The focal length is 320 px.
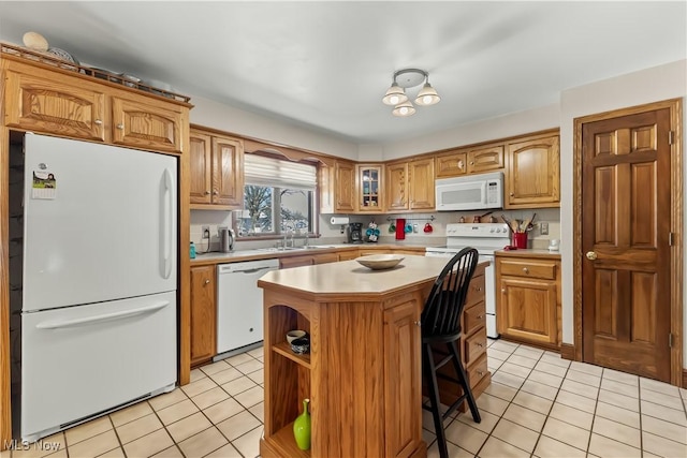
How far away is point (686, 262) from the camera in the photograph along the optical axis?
2.32 metres

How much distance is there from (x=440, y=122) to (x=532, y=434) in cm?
316

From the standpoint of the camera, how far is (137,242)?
209 cm

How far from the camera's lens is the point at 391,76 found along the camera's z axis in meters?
2.54

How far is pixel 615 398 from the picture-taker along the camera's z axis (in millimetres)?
2174

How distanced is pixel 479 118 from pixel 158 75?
325 centimetres

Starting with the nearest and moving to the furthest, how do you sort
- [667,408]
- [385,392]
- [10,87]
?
[385,392]
[10,87]
[667,408]

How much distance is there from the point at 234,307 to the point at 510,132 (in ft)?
11.2

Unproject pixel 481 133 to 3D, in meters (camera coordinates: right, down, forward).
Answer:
(1.62, -1.13, 3.73)

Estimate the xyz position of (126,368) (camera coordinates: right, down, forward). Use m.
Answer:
(-1.40, 0.90, 2.05)

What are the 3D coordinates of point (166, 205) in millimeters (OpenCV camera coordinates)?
(-1234, -165, 2215)

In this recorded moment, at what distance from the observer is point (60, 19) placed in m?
1.83

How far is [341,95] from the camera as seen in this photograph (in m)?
2.97

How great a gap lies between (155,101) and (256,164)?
1565mm

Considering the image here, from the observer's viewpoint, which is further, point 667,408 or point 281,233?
point 281,233

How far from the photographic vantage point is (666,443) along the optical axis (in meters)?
1.72

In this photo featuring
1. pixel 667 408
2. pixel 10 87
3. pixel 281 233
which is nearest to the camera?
pixel 10 87

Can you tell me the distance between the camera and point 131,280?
6.78 feet

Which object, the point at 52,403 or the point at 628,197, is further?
the point at 628,197

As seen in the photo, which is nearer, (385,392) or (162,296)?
(385,392)

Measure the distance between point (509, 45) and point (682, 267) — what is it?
206 cm

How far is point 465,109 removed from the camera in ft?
11.0

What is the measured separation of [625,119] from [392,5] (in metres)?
2.15
